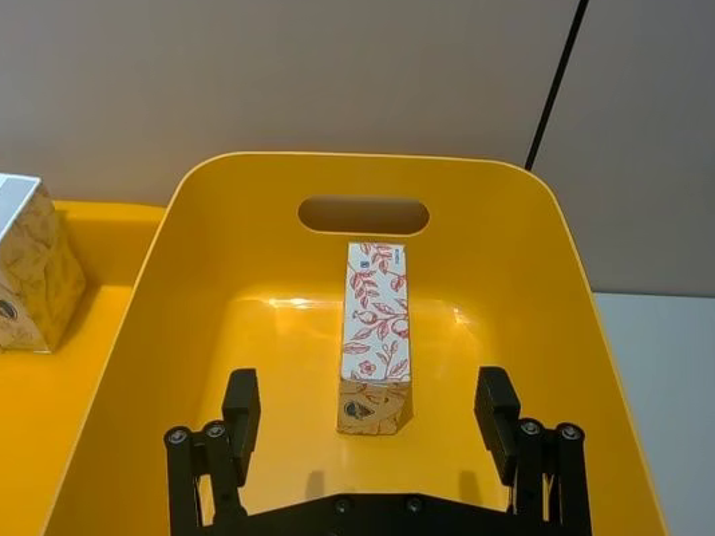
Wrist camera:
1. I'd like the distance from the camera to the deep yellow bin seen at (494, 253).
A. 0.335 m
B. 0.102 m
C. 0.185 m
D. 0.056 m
A
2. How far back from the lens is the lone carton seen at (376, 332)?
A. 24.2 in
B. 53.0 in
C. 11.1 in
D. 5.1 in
C
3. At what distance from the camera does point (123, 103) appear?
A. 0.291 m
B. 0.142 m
A
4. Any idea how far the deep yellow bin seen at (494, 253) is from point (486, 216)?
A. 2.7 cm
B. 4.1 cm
A
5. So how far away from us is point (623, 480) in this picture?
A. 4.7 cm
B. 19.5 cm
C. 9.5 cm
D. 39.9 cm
B
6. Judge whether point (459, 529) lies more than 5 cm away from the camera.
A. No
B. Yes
B
